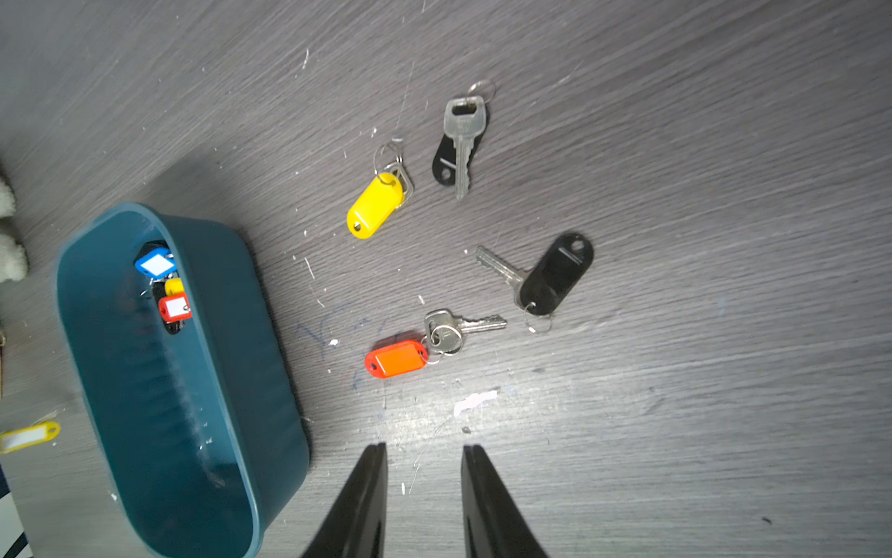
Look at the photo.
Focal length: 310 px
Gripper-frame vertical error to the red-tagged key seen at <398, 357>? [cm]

5.6 cm down

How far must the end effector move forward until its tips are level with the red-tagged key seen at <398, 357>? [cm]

11.1 cm

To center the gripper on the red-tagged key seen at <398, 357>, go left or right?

Left

